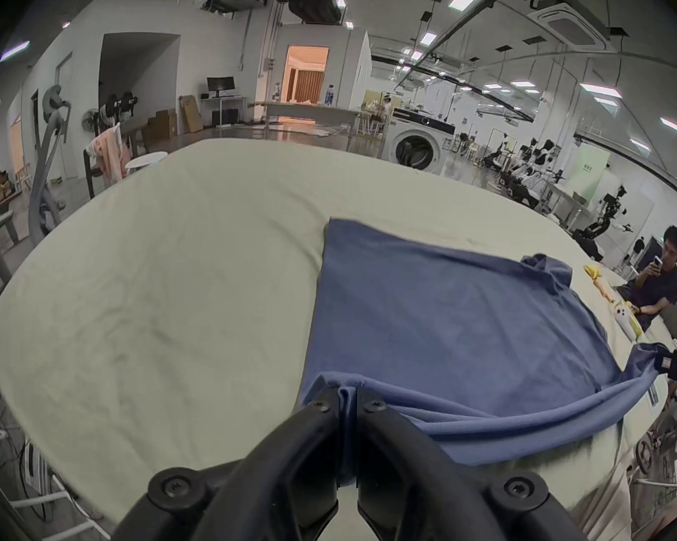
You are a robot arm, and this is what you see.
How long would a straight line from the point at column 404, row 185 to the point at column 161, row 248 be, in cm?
I get 66.0 cm.
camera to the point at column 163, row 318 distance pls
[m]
It's 0.225 m away.
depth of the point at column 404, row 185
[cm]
Around 69.8 cm.
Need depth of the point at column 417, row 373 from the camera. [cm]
22.6 cm or so.
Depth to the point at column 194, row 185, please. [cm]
47.8 cm, roughly.
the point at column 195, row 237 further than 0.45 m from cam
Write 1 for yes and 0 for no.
0
